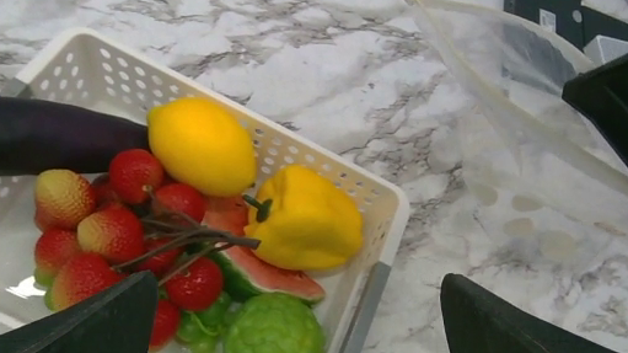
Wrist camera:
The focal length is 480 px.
### Moving the center of a region of interest from the yellow bell pepper at (306, 220) over to the round yellow fruit at (199, 143), is the horizontal move to the right or left?
left

### If this photo were mirrored horizontally, which would appear on the left, the yellow bell pepper at (306, 220) or the round yellow fruit at (199, 143)?
the yellow bell pepper

### If y increases upward from the bottom of the image, is the y of the round yellow fruit at (199, 143) minus the y of the yellow bell pepper at (306, 220) positive or negative?
positive

